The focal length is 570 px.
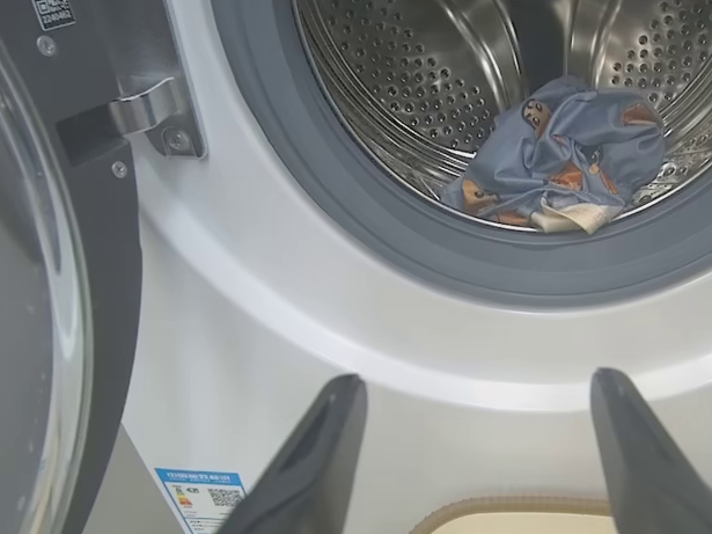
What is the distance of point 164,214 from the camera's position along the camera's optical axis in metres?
0.343

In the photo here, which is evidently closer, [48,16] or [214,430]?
[48,16]

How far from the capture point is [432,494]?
17.42 inches

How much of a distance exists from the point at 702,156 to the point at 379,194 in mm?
216

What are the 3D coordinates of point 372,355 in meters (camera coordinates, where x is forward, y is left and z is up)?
(0.384, -0.012, -0.060)

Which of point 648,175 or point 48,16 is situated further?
point 648,175

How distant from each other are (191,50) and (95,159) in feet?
0.235

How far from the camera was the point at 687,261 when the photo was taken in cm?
30.2

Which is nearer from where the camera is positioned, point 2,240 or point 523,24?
point 2,240

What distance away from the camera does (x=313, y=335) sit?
0.377m

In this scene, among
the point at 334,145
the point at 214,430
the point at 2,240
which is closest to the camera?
the point at 2,240

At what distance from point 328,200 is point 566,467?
0.863ft

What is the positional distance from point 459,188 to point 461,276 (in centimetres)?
11.6

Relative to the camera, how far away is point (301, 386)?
1.292ft

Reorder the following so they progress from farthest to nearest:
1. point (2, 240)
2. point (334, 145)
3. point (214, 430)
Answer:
point (214, 430) → point (334, 145) → point (2, 240)

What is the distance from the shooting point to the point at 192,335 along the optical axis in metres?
0.384

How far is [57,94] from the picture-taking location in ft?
0.810

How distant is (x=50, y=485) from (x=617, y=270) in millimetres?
285

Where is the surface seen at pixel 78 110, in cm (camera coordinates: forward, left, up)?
(25.7, 10.8, 6.2)

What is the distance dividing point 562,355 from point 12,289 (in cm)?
29.2

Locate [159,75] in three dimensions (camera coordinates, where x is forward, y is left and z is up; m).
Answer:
(0.298, 0.091, 0.090)

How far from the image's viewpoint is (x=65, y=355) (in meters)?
0.186

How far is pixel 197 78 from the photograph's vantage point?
30.2cm
